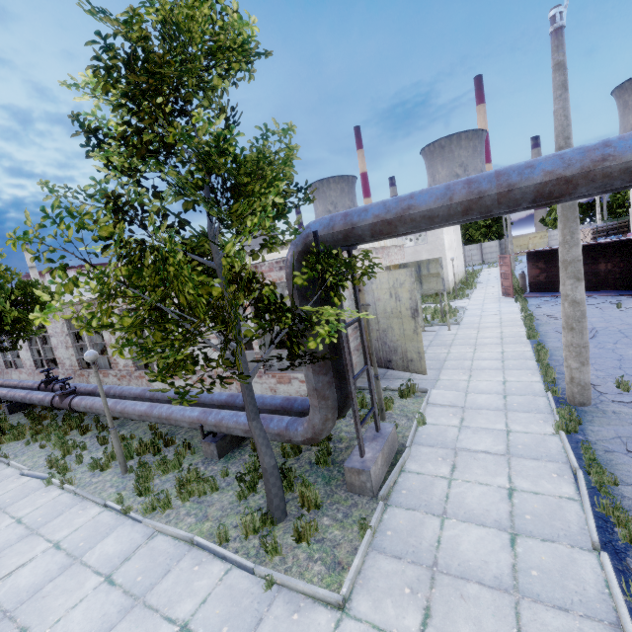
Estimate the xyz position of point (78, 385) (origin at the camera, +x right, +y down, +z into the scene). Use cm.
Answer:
(-1065, 312, 1416)

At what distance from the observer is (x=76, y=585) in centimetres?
535

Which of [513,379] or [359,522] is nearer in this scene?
[359,522]

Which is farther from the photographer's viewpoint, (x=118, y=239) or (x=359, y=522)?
(x=359, y=522)

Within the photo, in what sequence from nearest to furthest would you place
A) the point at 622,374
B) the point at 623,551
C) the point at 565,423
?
the point at 623,551 → the point at 565,423 → the point at 622,374

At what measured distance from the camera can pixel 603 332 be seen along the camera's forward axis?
41.4ft

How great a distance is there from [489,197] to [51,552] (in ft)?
32.6

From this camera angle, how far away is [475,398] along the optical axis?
9203 millimetres

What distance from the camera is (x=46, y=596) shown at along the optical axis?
523 cm

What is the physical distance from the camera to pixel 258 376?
11.6 m

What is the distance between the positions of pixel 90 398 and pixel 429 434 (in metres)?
11.8

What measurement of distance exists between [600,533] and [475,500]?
166 centimetres

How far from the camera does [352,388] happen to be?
20.3 feet

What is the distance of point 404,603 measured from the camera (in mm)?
4160

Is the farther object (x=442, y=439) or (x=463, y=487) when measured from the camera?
(x=442, y=439)

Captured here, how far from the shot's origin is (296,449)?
7801mm

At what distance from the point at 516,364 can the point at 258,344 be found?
359 inches

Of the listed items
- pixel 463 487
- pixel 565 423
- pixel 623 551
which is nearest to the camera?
pixel 623 551

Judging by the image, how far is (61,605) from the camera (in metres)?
5.02

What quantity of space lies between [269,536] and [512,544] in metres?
3.90

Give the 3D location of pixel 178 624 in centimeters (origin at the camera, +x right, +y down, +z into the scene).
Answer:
(-192, 431, 441)

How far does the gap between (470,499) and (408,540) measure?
1.45m

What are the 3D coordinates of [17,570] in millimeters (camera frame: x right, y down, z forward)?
(-5580, 4750, 5902)
